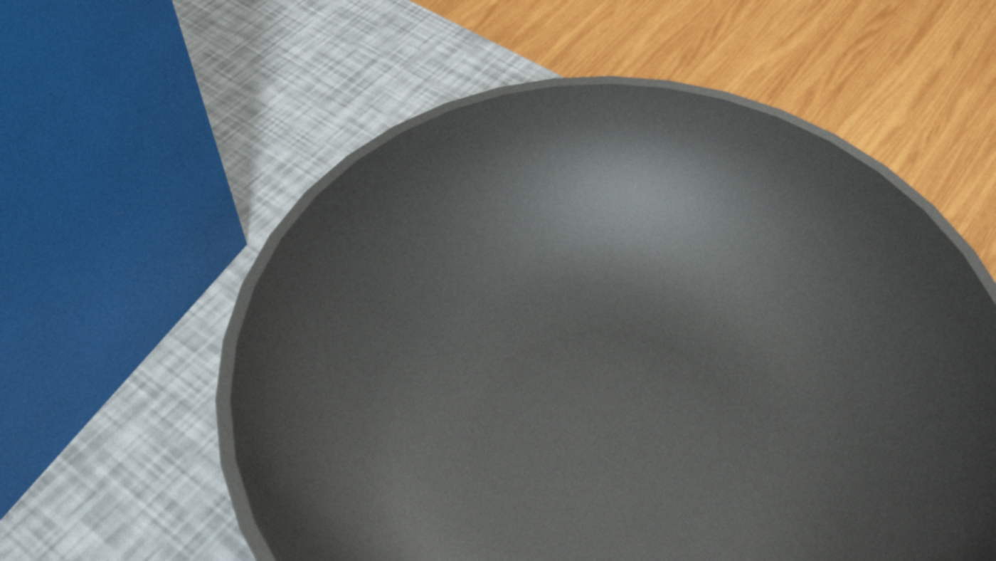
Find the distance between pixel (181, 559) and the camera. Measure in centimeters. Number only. 24.1
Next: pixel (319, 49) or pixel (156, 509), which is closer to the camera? pixel (156, 509)
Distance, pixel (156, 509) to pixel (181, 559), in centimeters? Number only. 1.5
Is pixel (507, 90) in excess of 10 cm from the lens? Yep
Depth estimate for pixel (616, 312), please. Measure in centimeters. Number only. 27.8
